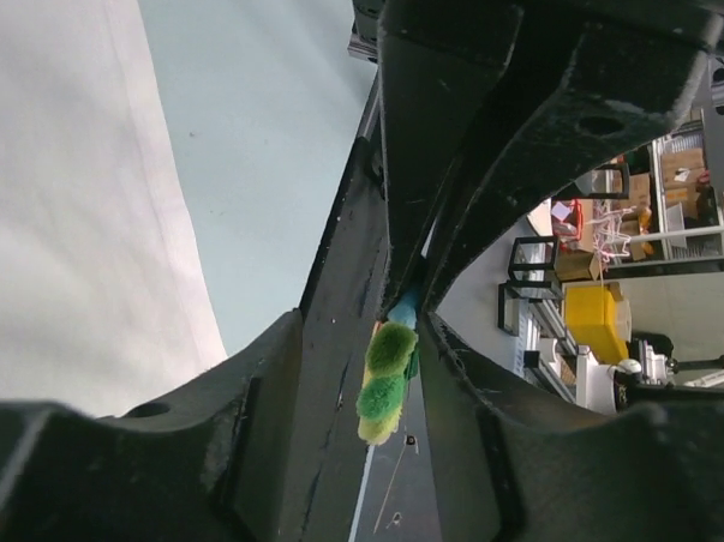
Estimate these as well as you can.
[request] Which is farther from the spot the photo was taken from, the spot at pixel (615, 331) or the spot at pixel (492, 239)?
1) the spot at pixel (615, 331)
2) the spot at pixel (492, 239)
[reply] 1
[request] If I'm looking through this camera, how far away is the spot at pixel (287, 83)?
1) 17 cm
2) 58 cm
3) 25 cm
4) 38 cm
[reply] 4
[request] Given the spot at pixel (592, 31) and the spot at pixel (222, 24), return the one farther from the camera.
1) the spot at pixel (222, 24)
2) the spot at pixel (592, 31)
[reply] 1
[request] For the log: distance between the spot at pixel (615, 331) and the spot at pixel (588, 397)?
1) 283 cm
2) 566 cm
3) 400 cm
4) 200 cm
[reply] 1
